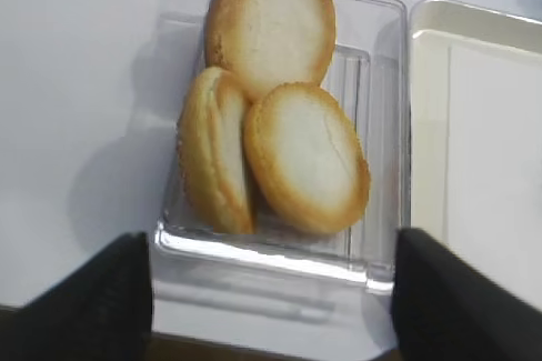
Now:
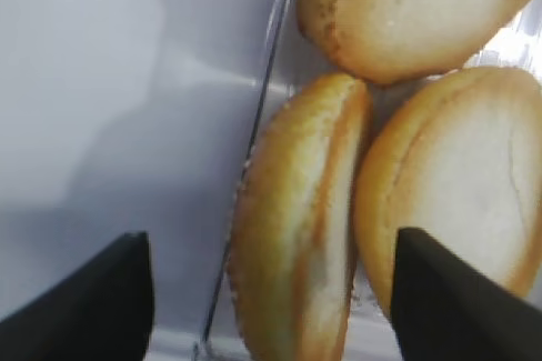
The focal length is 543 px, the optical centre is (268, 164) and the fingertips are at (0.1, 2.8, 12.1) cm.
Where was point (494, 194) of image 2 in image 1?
[322, 146]
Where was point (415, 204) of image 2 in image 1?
[273, 128]
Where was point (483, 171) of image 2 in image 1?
[313, 132]
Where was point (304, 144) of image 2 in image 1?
[203, 90]
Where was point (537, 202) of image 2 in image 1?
[354, 166]
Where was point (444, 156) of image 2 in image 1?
[286, 110]
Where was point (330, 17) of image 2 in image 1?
[220, 52]
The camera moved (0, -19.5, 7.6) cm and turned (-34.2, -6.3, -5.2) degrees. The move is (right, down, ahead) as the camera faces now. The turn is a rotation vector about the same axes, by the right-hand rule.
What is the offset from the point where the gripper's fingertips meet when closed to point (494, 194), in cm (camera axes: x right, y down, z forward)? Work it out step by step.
Match in image 1: (322, 146)
Lens distortion: small
Without the rotation = (322, 146) rotated by (34.2, 6.3, 5.2) degrees = (425, -226)
Shift in y = -226 - 194 = -420 px
Pixels from centre = -226 - 164 = -390 px
Depth = (focal length * move down - pixels from centre * move ahead) / shift = (543 * (-19.5) - (-390) * 7.6) / (-420) = (-10588.5 - (-2964)) / (-420) = -7624.5 / (-420) = 18.2 cm
Right of the camera = (x - centre x) * depth / focal length = (494 - 268) * 18.2 / 543 = 7.6 cm
Down from the camera = (y - centre y) * depth / focal length = (194 - 164) * 18.2 / 543 = 1.0 cm
Offset = (right, down, depth) - fingertips = (7.6, 1.0, 18.2) - (0.1, 2.8, 12.1) = (7.5, -1.8, 6.1) cm
Between the fingers? no
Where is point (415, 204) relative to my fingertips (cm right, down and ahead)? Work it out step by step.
Match in image 1: (273, 128)
Lens distortion: small
Without the rotation = (273, 128) rotated by (34.2, 6.3, 5.2) degrees = (366, -258)
Shift in y = -258 - 204 = -462 px
Pixels from centre = -258 - 164 = -422 px
Depth = (focal length * move down - pixels from centre * move ahead) / shift = (543 * (-19.5) - (-422) * 7.6) / (-462) = (-10588.5 - (-3207.2)) / (-462) = -7381.3 / (-462) = 16.0 cm
Right of the camera = (x - centre x) * depth / focal length = (415 - 268) * 16.0 / 543 = 4.3 cm
Down from the camera = (y - centre y) * depth / focal length = (204 - 164) * 16.0 / 543 = 1.2 cm
Offset = (right, down, depth) - fingertips = (4.3, 1.2, 16.0) - (0.1, 2.8, 12.1) = (4.2, -1.6, 3.9) cm
Between the fingers? no
